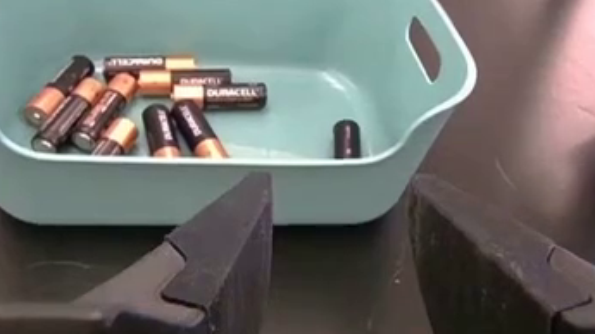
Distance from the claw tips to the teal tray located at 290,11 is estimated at 238 mm.
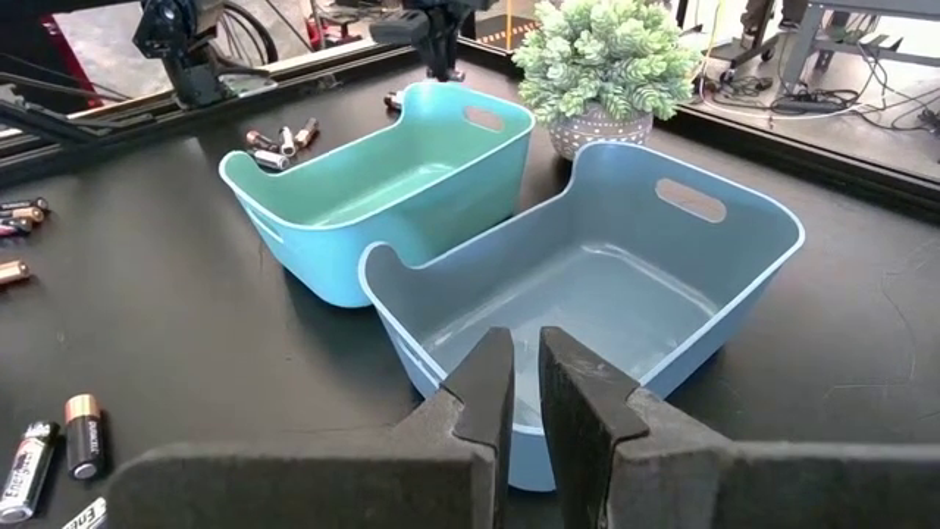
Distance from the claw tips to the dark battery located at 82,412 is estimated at 270 mm.
